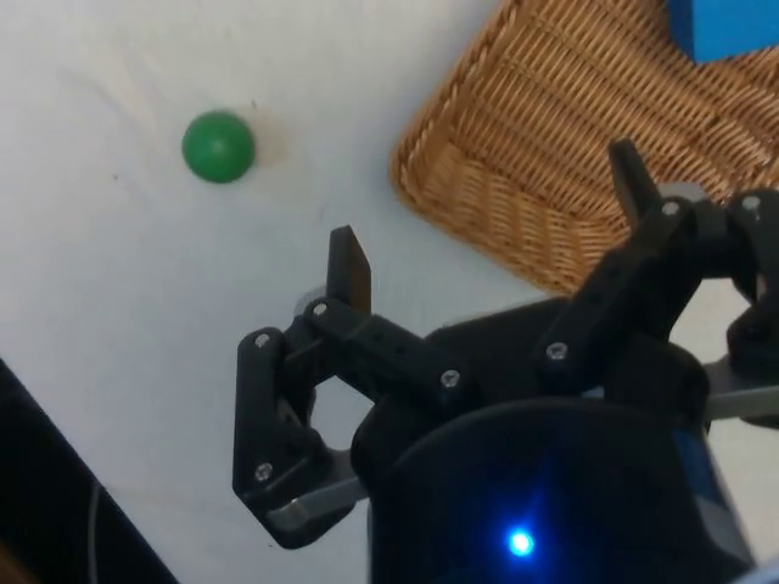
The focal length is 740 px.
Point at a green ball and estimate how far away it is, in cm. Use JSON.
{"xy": [220, 146], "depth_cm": 44.2}
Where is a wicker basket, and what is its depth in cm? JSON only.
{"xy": [548, 146], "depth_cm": 45.2}
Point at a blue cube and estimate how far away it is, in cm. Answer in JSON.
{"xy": [724, 24], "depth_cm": 35.6}
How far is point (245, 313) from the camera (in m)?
0.56
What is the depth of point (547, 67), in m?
0.43
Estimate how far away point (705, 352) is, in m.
0.56
